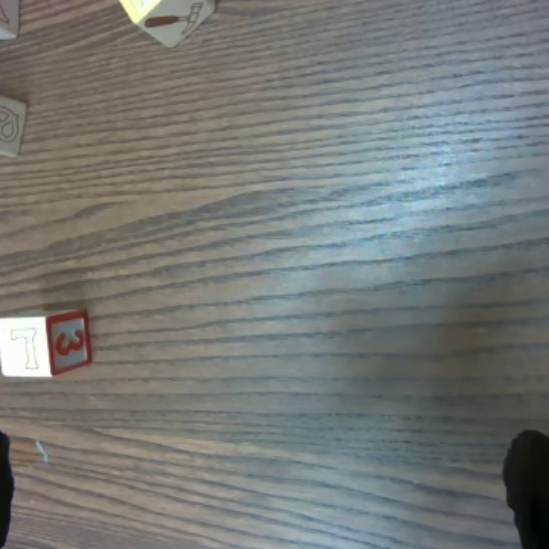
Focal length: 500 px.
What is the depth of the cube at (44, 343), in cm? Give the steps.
True size ≈ 2.9 cm
Endpoints: (42, 315), (48, 376)
Apparent size = sqrt((48 - 42)^2 + (376 - 315)^2) = 61 px
Depth = focal length * true size / apparent size = 500 * 2.9 / 61 = 23.8 cm
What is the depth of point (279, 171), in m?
0.222
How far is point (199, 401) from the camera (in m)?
0.243
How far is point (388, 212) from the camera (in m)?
0.208
